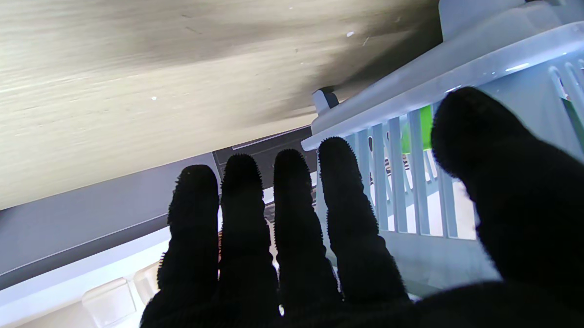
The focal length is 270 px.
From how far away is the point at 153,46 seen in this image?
138mm

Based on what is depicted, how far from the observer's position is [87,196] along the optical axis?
0.491 metres

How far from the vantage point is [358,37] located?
21.0 cm

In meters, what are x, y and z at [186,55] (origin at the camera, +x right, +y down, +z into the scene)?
(-0.062, -0.064, 0.157)

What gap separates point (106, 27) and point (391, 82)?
186 mm

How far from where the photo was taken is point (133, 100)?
7.66 inches

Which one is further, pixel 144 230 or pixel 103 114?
pixel 144 230

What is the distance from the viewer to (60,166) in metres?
0.304

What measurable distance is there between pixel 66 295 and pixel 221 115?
1.498ft

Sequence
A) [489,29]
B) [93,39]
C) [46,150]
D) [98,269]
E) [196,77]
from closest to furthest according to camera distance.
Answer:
[93,39], [489,29], [196,77], [46,150], [98,269]

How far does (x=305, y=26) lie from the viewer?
6.59 inches

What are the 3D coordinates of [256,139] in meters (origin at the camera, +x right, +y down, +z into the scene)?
(-0.072, -0.050, 0.541)

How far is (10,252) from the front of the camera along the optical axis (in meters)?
0.450

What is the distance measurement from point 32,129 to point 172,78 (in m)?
0.108

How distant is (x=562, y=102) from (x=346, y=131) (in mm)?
144

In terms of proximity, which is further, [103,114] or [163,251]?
[163,251]

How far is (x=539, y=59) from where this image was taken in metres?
0.128

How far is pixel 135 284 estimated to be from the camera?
1.680 ft

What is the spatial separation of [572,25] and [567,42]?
0.033ft

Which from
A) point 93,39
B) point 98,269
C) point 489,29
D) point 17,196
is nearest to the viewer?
point 93,39

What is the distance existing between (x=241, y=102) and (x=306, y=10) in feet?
0.479

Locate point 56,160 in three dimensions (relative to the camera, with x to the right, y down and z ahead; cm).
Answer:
(-24.4, -0.4, 27.3)

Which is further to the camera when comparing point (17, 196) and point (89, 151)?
point (17, 196)
